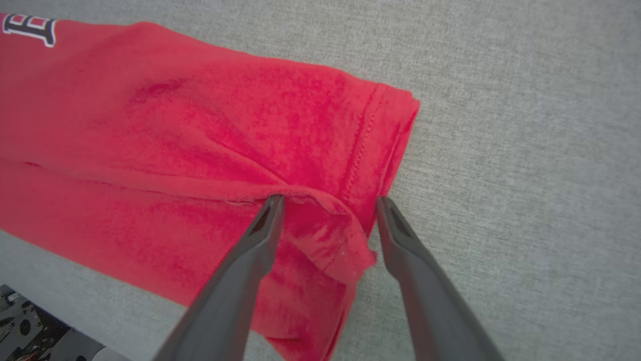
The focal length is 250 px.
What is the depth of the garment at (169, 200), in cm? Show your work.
True span ~ 13.9 cm
Opposite edges: (145, 288), (214, 46)
Apparent span = sqrt((214 - 145)**2 + (288 - 46)**2) = 252 px
Depth = focal length * true span / apparent span = 250 * 13.9 / 252 = 13.8 cm
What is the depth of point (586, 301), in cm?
10.1
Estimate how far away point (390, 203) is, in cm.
9.8
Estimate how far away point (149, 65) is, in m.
0.135
